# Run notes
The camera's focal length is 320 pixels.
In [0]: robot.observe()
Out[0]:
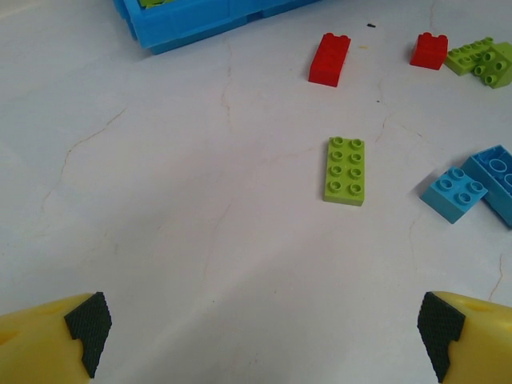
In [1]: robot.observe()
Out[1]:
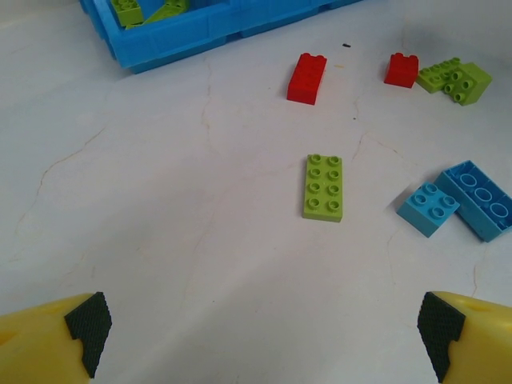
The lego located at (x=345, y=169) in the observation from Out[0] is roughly 3.1 centimetres across.
